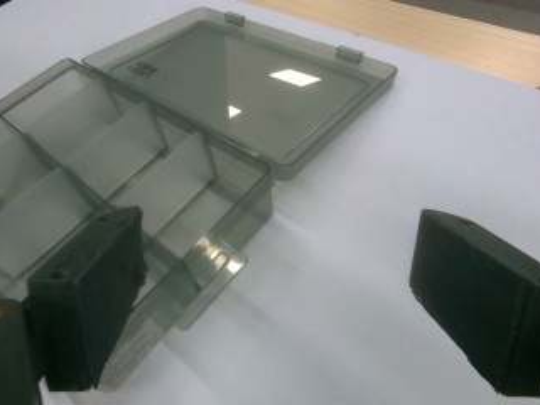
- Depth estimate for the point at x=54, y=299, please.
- About 6.0 centimeters.
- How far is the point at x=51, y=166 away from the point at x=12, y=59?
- Just about 20.5 centimeters.
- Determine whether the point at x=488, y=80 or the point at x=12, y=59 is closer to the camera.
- Going with the point at x=488, y=80.
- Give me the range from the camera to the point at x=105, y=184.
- Around 22.3 centimeters.
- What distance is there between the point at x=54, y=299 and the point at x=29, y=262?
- Looks like 17.7 centimeters.
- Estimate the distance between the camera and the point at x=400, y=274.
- Depth: 19.1 centimeters.
